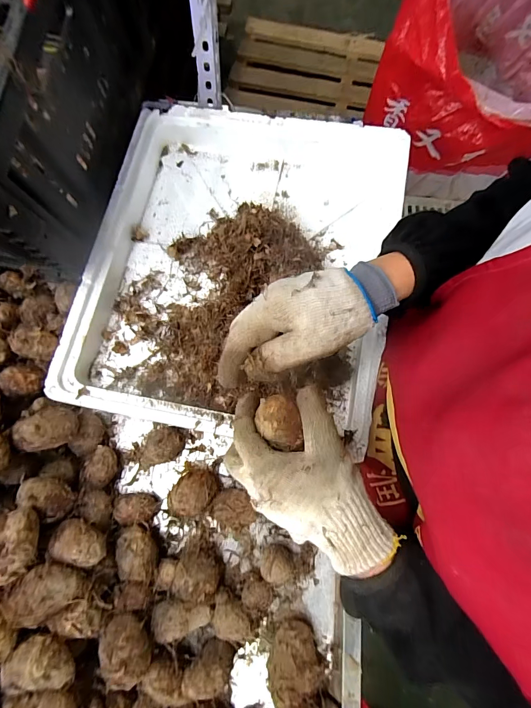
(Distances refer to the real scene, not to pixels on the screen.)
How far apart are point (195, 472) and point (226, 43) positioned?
179.6 centimetres

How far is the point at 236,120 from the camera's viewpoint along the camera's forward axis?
1.627 feet

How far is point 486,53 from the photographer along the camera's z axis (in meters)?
0.717

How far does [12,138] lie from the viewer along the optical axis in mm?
322

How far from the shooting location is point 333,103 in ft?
4.510

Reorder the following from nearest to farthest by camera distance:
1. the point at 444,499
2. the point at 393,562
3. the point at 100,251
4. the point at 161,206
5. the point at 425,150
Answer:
the point at 444,499, the point at 393,562, the point at 100,251, the point at 161,206, the point at 425,150

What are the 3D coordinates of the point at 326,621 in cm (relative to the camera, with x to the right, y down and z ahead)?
(7.0, 30.4, 39.7)

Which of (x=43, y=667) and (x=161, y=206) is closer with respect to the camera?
(x=43, y=667)

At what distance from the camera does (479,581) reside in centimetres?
18.6

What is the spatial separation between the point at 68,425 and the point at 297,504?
0.907 feet

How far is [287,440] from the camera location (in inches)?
10.81

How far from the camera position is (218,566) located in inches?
15.21

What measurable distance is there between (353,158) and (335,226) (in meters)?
0.097

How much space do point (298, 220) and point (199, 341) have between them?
0.223 metres

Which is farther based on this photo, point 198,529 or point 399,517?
point 198,529

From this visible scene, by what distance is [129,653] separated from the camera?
1.091ft

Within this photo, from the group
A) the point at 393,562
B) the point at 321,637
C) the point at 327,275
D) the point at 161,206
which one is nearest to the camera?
the point at 393,562

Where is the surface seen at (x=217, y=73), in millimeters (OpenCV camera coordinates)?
(-66, -382, 475)

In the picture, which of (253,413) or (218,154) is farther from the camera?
(218,154)

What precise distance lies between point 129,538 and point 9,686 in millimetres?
149

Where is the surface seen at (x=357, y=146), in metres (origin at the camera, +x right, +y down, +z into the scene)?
(0.127, -0.286, 0.482)

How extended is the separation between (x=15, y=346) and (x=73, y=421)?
115mm

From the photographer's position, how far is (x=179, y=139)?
1.725 feet
